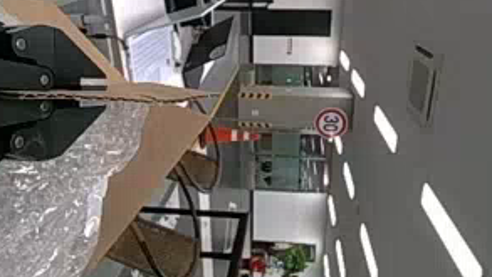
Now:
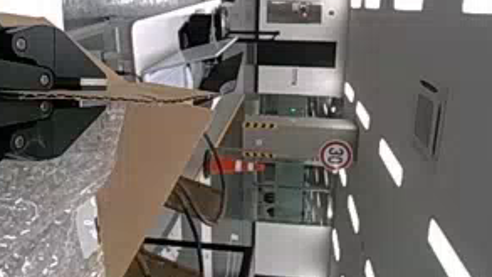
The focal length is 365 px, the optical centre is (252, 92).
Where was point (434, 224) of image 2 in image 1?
[427, 188]
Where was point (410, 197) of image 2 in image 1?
[404, 162]
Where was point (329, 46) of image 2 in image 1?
[325, 14]
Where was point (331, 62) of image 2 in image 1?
[326, 31]
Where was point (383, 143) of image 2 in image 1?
[378, 110]
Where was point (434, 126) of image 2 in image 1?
[428, 92]
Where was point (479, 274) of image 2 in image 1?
[470, 234]
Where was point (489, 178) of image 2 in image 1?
[482, 142]
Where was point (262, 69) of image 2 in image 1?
[257, 39]
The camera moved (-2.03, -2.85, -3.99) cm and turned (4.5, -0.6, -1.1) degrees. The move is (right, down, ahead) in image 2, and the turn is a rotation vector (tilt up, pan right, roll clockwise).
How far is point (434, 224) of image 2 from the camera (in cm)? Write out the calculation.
Same point in image 1: (427, 188)
Lens distortion: small
Without the rotation = (427, 188) rotated by (-4.5, 0.6, 1.1) degrees = (434, 223)
Parallax in y = 223 - 224 = -1 px, too small to triangulate
Estimated depth ≈ 378.5 cm
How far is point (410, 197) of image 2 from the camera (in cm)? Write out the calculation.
Same point in image 1: (404, 162)
Lens distortion: small
Without the rotation = (404, 162) rotated by (-4.5, 0.6, 1.1) degrees = (410, 196)
Parallax in y = 196 - 197 = -1 px, too small to triangulate
Estimated depth ≈ 459.1 cm
